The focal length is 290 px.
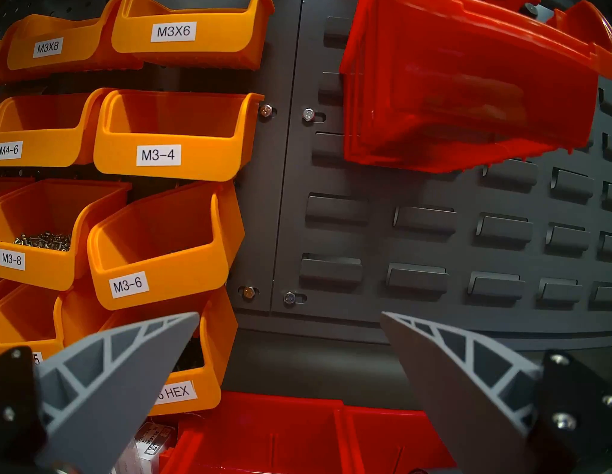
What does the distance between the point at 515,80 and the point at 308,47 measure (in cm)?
19.2

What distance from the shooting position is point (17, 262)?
160 mm

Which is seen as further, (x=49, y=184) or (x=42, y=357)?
(x=49, y=184)

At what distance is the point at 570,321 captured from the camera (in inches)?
9.87

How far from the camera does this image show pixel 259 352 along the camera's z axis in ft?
0.808

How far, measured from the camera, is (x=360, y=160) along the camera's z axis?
0.212 meters

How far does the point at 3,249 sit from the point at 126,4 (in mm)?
186

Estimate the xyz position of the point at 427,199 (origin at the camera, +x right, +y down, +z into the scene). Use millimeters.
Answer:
(102, -31, 241)

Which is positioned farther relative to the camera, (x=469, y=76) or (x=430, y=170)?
(x=430, y=170)

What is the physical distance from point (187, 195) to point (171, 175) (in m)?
0.058

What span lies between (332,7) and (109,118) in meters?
0.202

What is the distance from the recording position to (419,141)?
134mm

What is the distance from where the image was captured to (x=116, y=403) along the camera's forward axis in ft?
0.221

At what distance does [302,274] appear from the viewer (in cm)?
24.2

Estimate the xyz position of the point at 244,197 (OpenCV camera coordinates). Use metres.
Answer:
(-0.050, -0.033, 0.240)

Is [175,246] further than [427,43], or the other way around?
[175,246]

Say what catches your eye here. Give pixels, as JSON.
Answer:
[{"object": "yellow-orange bins", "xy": [175, 134]}]

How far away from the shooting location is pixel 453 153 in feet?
0.488
